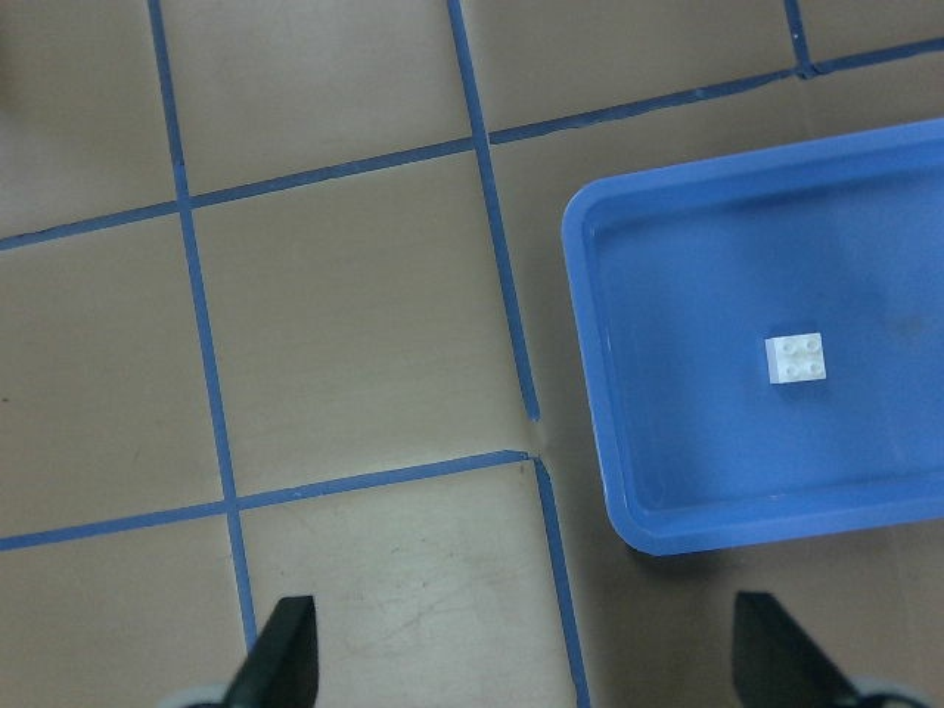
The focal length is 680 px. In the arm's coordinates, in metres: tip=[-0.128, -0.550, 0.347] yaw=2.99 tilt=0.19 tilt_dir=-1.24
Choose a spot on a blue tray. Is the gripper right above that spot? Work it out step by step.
Blue tray: at (705, 258)
Going straight down, the gripper lands at: (534, 460)
Offset right in the picture ~ 0.129 m
Offset up in the picture ~ 0.149 m
Picture right, in the arm's axes = (cos(yaw), sin(yaw)) = (cos(2.99), sin(2.99)) = (-0.989, 0.151)
Picture up, in the arm's axes = (-sin(yaw), cos(yaw)) = (-0.151, -0.989)
Move = offset right * picture right + offset up * picture up = 0.129 * (-0.989, 0.151) + 0.149 * (-0.151, -0.989) = (-0.150, -0.128) m
Goal = tip + move = (-0.128, -0.550) + (-0.150, -0.128) = (-0.278, -0.678) m
Length of the move = sqrt((-0.150)**2 + (-0.128)**2) = 0.197 m
Lined up (within 0.02 m)? 0.197 >= 0.02, so no
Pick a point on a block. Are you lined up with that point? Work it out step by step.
Block: at (794, 357)
Going straight down, the gripper lands at: (534, 460)
Offset right in the picture ~ 0.183 m
Offset up in the picture ~ 0.073 m
Picture right, in the arm's axes = (cos(yaw), sin(yaw)) = (cos(2.99), sin(2.99)) = (-0.989, 0.151)
Picture up, in the arm's axes = (-sin(yaw), cos(yaw)) = (-0.151, -0.989)
Move = offset right * picture right + offset up * picture up = 0.183 * (-0.989, 0.151) + 0.073 * (-0.151, -0.989) = (-0.192, -0.045) m
Goal = tip + move = (-0.128, -0.550) + (-0.192, -0.045) = (-0.320, -0.595) m
Length of the move = sqrt((-0.192)**2 + (-0.045)**2) = 0.197 m
Lined up (within 0.02 m)? 0.197 >= 0.02, so no
